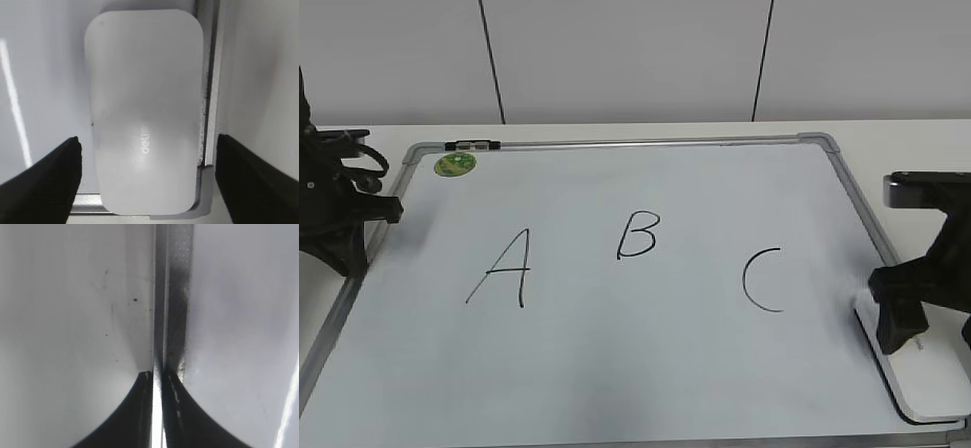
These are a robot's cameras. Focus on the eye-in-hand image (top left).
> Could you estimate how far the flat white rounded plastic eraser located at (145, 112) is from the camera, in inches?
It's about 5.3 in away.
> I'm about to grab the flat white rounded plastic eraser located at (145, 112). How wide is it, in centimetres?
Looks like 6.4 cm.
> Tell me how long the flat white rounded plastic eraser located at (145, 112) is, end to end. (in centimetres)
I make the flat white rounded plastic eraser located at (145, 112) about 13.0 cm.
